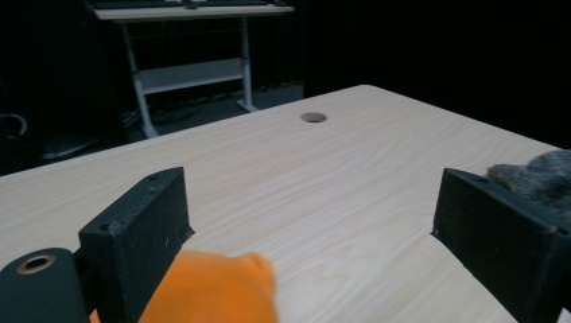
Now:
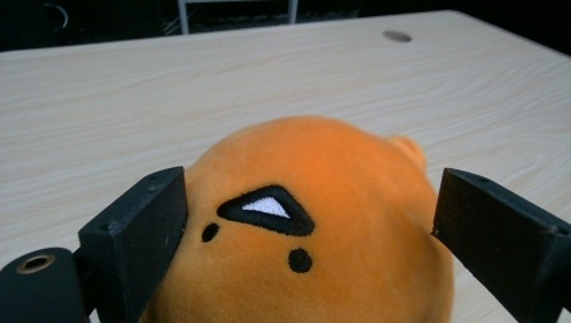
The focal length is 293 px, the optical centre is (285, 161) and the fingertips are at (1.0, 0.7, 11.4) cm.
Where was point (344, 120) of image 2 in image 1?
[251, 214]
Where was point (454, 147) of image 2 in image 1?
[353, 224]
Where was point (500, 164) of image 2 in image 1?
[393, 235]
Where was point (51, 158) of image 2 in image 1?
out of view
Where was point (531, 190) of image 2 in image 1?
[418, 257]
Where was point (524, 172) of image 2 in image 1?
[414, 239]
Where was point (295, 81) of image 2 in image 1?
[215, 179]
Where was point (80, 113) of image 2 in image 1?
out of view
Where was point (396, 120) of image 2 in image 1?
[302, 205]
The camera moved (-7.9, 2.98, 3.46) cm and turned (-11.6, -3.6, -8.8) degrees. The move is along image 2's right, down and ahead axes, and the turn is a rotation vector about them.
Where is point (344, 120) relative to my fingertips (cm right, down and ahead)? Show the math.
In image 1: (251, 214)
Lens distortion: small
With the camera's turn undone = (251, 214) rotated by (11.6, 3.6, 8.8) degrees = (267, 150)
Parallax in x = 267 - 344 = -77 px
Pixels from centre = 267 - 285 = -18 px
Depth = (focal length * move right - pixels from centre * move ahead) / parallax = (293 * (-7.9) - (-18) * 3.46) / (-77) = (-2314.7 - (-62.28)) / (-77) = -2252.42 / (-77) = 29.3 cm
Right of the camera = (x - centre x) * depth / focal length = (344 - 285) * 29.3 / 293 = 5.9 cm
Down from the camera = (y - centre y) * depth / focal length = (120 - 161) * 29.3 / 293 = -4.1 cm
Offset = (right, down, depth) - fingertips = (5.9, -4.1, 29.3) - (1.0, 0.7, 11.4) = (4.9, -4.8, 17.9) cm
Between the fingers? no
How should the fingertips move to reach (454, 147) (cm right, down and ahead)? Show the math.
In image 1: (353, 224)
Lens distortion: small
With the camera's turn undone = (353, 224) rotated by (11.6, 3.6, 8.8) degrees = (365, 175)
Parallax in x = 365 - 454 = -89 px
Pixels from centre = 365 - 285 = 80 px
Depth = (focal length * move right - pixels from centre * move ahead) / parallax = (293 * (-7.9) - 80 * 3.46) / (-89) = (-2314.7 - 276.8) / (-89) = -2591.5 / (-89) = 29.1 cm
Right of the camera = (x - centre x) * depth / focal length = (454 - 285) * 29.1 / 293 = 16.8 cm
Down from the camera = (y - centre y) * depth / focal length = (147 - 161) * 29.1 / 293 = -1.4 cm
Offset = (right, down, depth) - fingertips = (16.8, -1.4, 29.1) - (1.0, 0.7, 11.4) = (15.8, -2.1, 17.7) cm
Between the fingers? no
